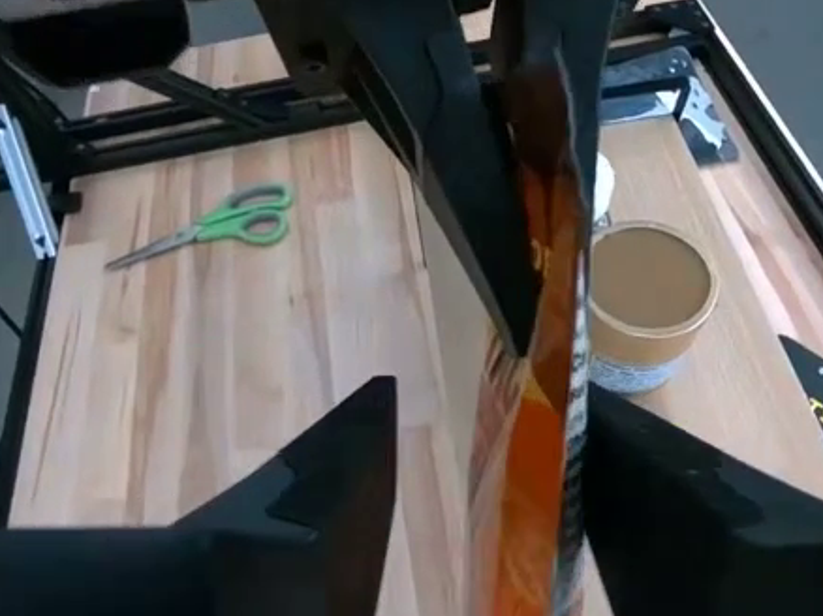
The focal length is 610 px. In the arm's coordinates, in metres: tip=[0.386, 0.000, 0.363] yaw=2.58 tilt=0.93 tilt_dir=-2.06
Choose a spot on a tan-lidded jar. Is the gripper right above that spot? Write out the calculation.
Tan-lidded jar: at (654, 286)
Where the gripper would land: (485, 401)
Error right in the picture ≈ 0.075 m
Error up in the picture ≈ 0.099 m
Picture right, in the arm's axes = (cos(yaw), sin(yaw)) = (cos(2.58), sin(2.58)) = (-0.846, 0.533)
Picture up, in the arm's axes = (-sin(yaw), cos(yaw)) = (-0.533, -0.846)
Move = error right × picture right + error up × picture up = 0.075 × (-0.846, 0.533) + 0.099 × (-0.533, -0.846) = (-0.116, -0.044) m
Goal = tip + move = (0.386, 0.000) + (-0.116, -0.044) = (0.270, -0.044) m
Distance to move = √((-0.116)² + (-0.044)²) = 0.124 m
Lined up (within 0.02 m)? 0.124 ≥ 0.02, so no
